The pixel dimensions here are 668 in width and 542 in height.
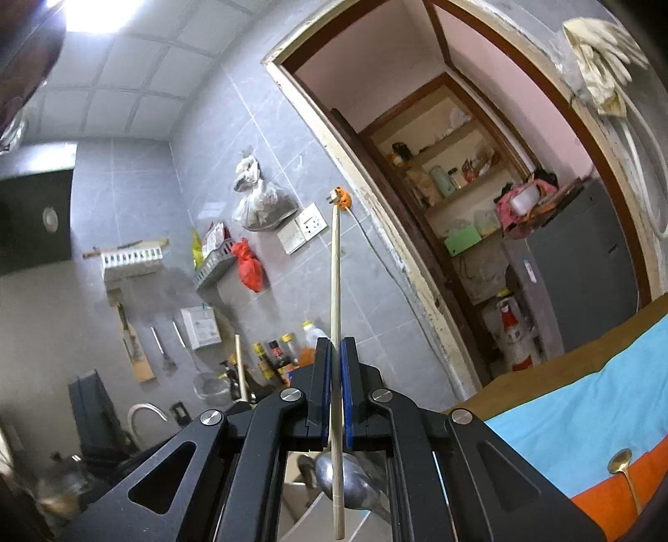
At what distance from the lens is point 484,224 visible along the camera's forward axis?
1.569 m

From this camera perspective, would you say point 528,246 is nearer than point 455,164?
Yes

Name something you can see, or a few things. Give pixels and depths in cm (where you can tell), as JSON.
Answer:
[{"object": "orange hook", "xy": [344, 199], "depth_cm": 67.5}, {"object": "steel spoon", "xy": [355, 483], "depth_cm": 13.5}, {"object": "gold spoon", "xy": [622, 465]}]

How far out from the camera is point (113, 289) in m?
0.687

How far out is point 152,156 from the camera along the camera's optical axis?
1.042 m

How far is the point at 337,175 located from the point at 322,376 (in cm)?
68.9

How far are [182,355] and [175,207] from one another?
72.0 cm

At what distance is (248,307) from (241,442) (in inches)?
37.79

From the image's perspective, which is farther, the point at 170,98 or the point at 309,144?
the point at 170,98

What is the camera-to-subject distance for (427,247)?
121.6 centimetres

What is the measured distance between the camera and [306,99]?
27.81 inches

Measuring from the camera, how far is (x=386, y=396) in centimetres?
7.3

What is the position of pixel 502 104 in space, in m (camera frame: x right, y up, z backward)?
(1.055, 1.072, -1.039)

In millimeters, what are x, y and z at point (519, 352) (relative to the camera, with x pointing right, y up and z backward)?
(1149, -448, -1207)

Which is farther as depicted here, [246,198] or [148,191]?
[148,191]

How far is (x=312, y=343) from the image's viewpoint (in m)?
0.735

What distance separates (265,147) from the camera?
0.797m

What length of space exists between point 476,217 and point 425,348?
1414mm
